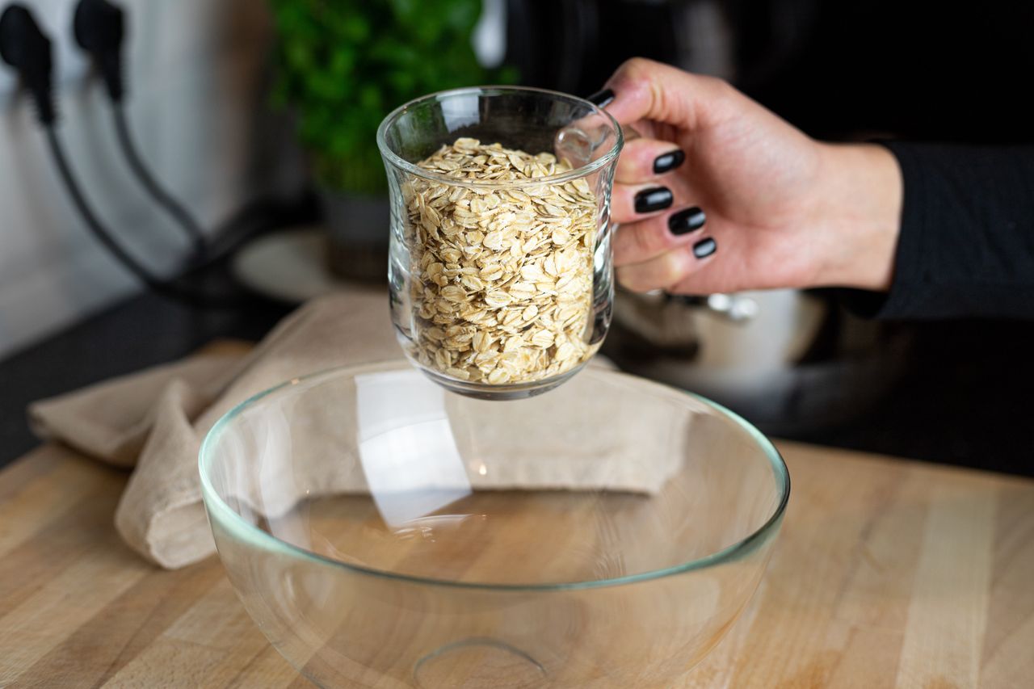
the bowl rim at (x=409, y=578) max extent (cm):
20.9
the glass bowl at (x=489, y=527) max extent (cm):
23.9
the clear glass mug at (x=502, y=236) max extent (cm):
11.7
